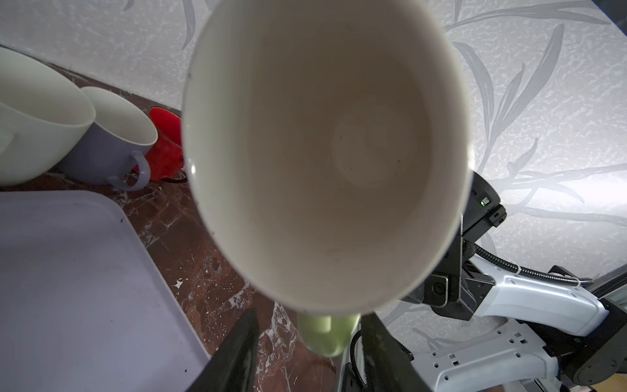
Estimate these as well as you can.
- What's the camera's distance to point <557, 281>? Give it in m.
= 0.298
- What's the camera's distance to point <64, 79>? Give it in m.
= 0.224
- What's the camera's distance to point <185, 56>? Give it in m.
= 0.536
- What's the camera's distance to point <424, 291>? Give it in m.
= 0.155
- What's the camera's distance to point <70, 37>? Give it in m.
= 0.375
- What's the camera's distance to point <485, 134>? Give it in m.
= 0.606
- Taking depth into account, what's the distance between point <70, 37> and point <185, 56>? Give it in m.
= 0.203
